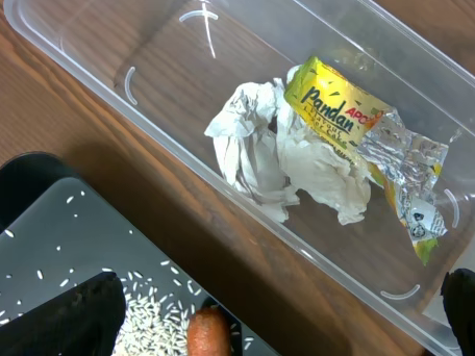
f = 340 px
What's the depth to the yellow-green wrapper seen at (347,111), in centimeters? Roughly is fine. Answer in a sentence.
The depth of the yellow-green wrapper seen at (347,111) is 24 centimeters.
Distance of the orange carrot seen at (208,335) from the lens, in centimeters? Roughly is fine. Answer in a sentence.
The camera sees the orange carrot seen at (208,335) at a depth of 21 centimeters.
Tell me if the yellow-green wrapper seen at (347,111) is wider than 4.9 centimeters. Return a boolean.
True
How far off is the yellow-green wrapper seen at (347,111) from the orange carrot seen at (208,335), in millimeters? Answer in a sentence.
The yellow-green wrapper seen at (347,111) lies at a distance from the orange carrot seen at (208,335) of about 174 millimeters.
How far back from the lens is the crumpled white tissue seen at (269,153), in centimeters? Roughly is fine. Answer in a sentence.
The z-distance from the camera to the crumpled white tissue seen at (269,153) is 24 centimeters.
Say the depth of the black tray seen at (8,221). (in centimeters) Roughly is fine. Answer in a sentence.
In camera coordinates, the black tray seen at (8,221) has a depth of 23 centimeters.
